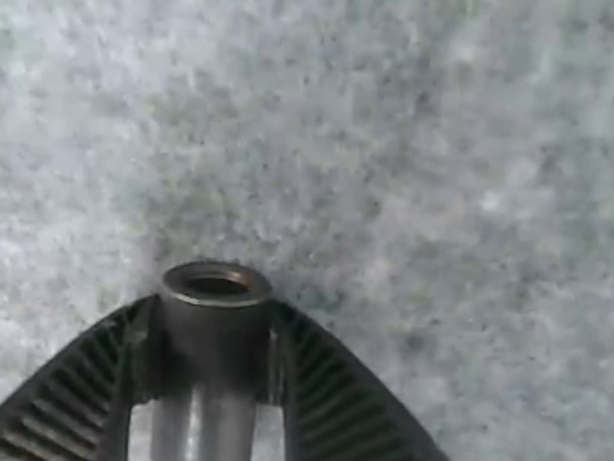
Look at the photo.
The sleeve at (208,375) appears at a camera distance of 109 mm.
The z-distance from the camera to pixel (41,430) is 88 mm.
Along the camera's viewing axis, pixel (447,305) is 122 mm out.
Looking through the camera, pixel (166,454) is about 115 mm away.
